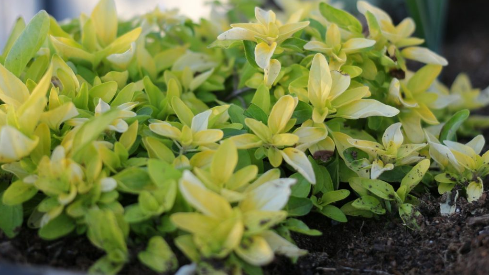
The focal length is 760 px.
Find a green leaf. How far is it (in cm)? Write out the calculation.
Position in the image: (27, 43)
Endpoints: (10, 71), (47, 13)
Size in the image = sqrt((47 - 10)**2 + (71 - 13)**2) = 69 px
Physical size ~ 2.1 cm
Distance = focal length * physical size / size in the image = 760 * 2.1 / 69 = 23.1 cm
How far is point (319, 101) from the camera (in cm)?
22.8
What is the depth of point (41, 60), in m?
0.243
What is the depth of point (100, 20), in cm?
26.4
